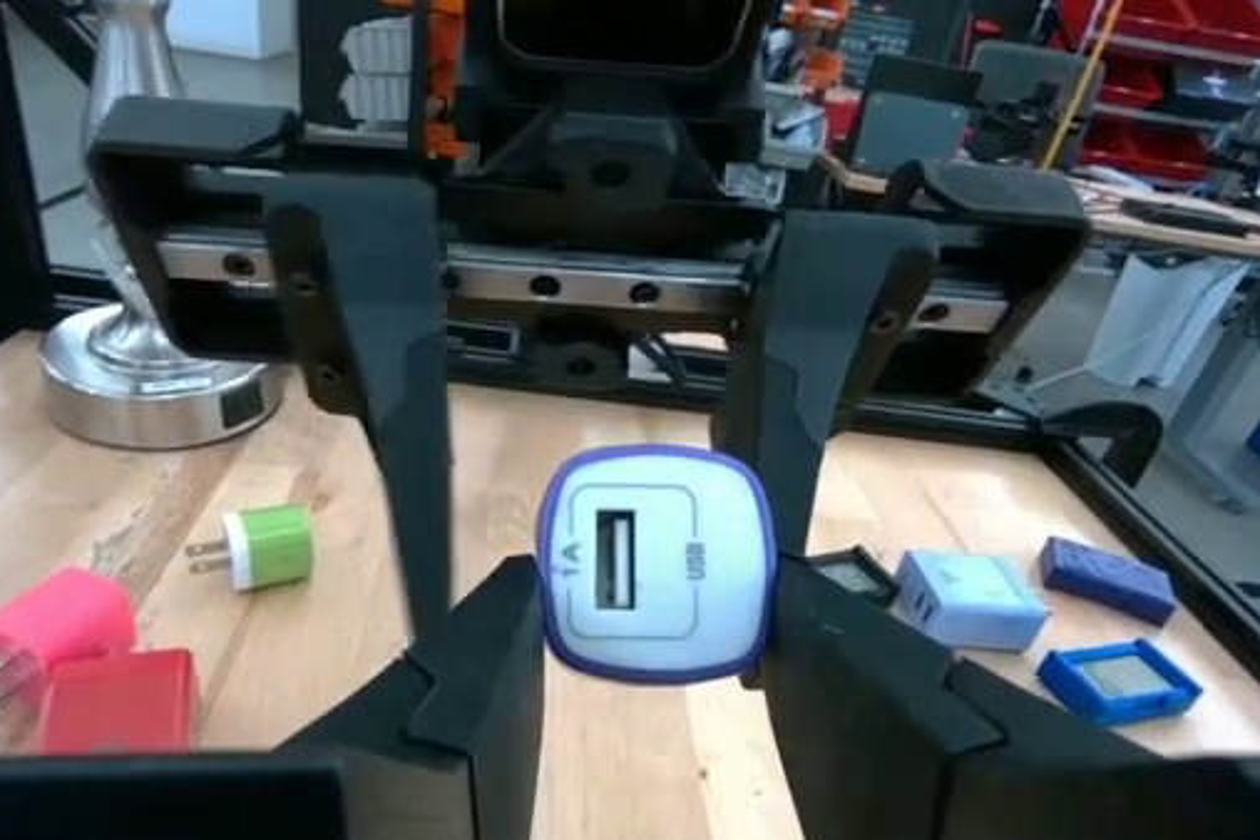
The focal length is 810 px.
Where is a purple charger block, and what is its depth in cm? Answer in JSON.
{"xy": [659, 565], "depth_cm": 9.7}
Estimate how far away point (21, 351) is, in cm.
48.3
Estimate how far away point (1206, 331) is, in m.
2.691
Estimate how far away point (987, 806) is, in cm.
5.5
